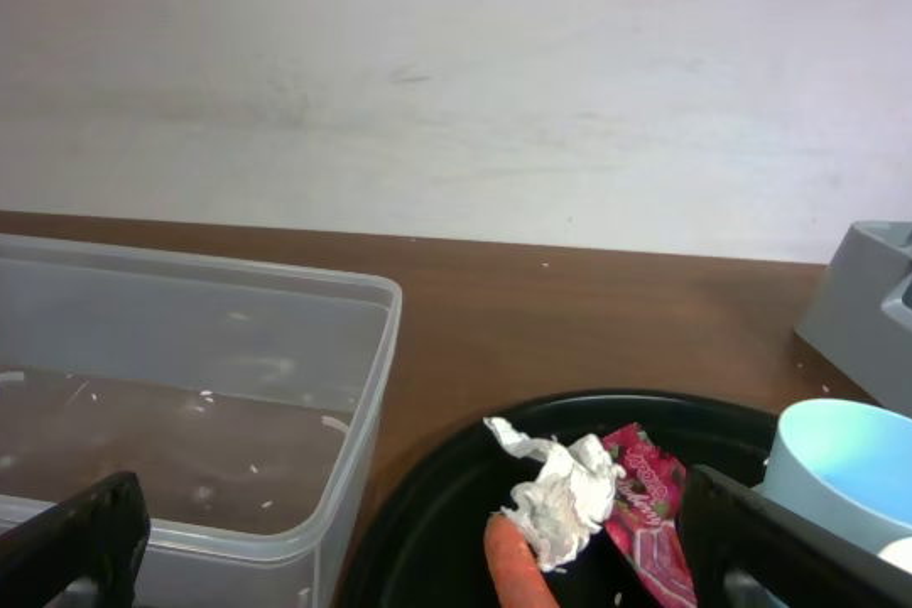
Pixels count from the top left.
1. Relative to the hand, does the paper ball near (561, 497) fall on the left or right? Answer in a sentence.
Relative to my fingers, the paper ball near (561, 497) is on my right.
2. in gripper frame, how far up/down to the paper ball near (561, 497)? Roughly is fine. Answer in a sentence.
The gripper's vertical error to the paper ball near (561, 497), expressed in its own frame, is 14 centimeters down.
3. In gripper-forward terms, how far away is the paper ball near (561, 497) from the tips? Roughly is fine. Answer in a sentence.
Depth-wise, along the approach, the paper ball near (561, 497) lies in front of the fingers by 14 centimeters.
